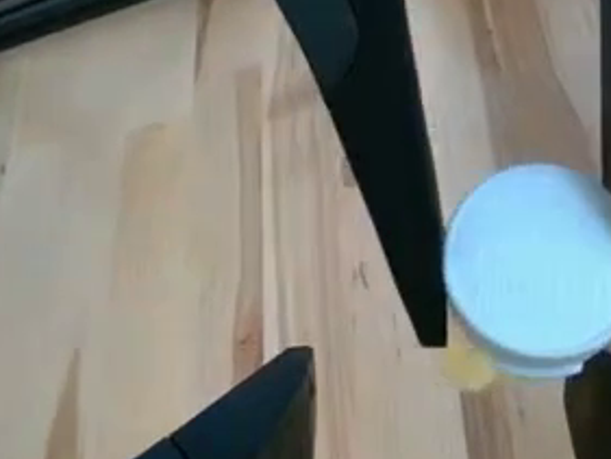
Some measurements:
camera range to the spot at (475, 423):
0.272 m
depth to the spot at (490, 14):
0.360 m
range to the spot at (38, 90):
0.481 m
the spot at (198, 229) range from camera:
0.374 m
